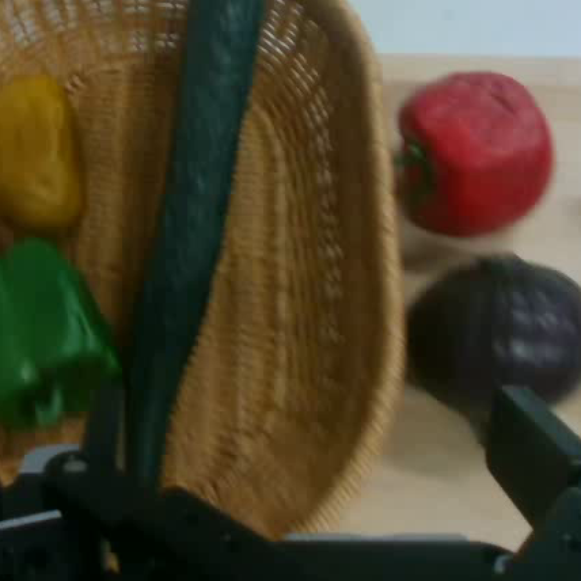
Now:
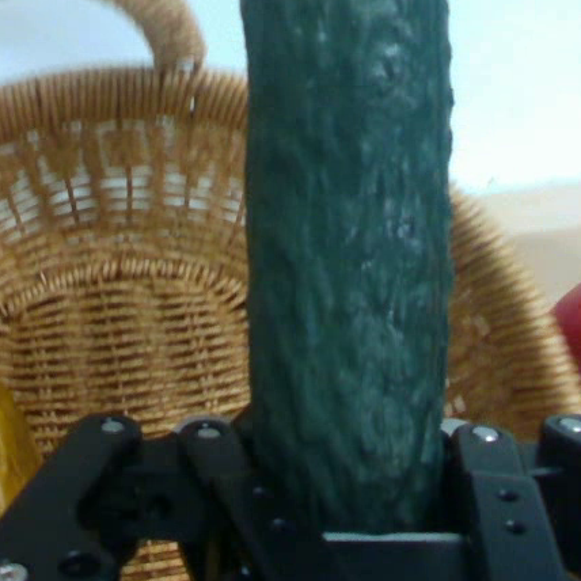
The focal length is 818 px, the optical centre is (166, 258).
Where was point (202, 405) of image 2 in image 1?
hidden
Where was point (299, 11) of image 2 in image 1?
out of view
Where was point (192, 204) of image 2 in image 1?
hidden
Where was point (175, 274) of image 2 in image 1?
hidden
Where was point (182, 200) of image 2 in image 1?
hidden
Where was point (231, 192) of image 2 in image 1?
hidden
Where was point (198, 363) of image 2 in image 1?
hidden
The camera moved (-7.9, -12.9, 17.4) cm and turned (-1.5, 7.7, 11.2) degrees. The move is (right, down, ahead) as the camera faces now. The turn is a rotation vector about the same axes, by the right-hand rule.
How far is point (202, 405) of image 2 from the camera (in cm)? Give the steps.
Same point in image 1: hidden, so can't triangulate
Depth ≈ 30.5 cm
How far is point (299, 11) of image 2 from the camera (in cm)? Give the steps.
Same point in image 1: out of view, so can't triangulate
Depth ≈ 12.0 cm
